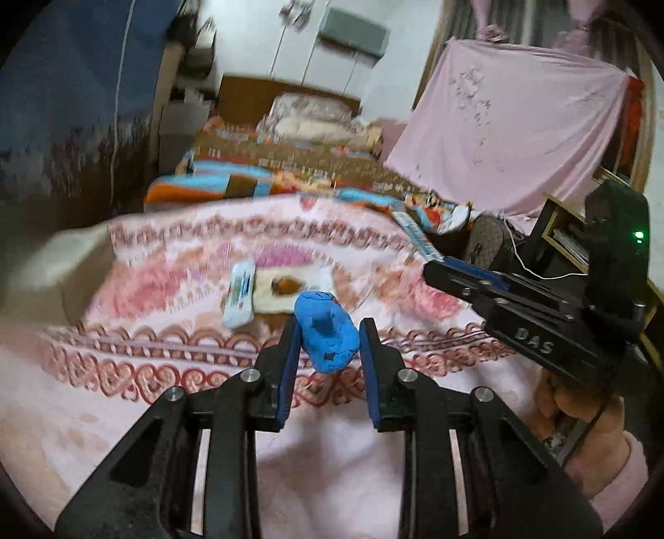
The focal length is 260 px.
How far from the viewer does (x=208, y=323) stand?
160 mm

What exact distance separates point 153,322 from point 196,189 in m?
0.466

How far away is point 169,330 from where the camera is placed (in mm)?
146

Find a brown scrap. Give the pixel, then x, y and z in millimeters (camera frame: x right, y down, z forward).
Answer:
[286,285], at (-30, 15, 186)

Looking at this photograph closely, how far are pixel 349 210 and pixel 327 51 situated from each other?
2617 millimetres

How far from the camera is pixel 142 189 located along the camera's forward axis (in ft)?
4.449

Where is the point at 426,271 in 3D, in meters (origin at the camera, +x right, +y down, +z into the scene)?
(0.071, 0.005, 0.172)

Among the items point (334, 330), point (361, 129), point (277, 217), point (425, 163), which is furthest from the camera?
point (361, 129)

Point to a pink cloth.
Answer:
[519, 145]

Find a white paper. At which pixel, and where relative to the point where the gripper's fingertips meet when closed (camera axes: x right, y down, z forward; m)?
(266,297), offset (-0.044, -0.011, 0.050)

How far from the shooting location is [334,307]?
127 millimetres

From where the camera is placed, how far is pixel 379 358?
0.088 metres

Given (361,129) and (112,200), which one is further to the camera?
(361,129)

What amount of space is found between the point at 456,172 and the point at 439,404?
1632 mm

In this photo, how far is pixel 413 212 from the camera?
0.842 meters

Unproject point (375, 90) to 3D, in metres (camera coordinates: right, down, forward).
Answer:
(0.496, -1.786, 2.140)

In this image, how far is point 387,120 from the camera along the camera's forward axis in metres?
2.007

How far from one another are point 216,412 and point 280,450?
71 mm

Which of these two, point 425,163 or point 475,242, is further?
point 425,163

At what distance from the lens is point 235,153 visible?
1074 mm

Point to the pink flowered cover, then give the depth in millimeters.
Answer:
(166, 373), 121 millimeters
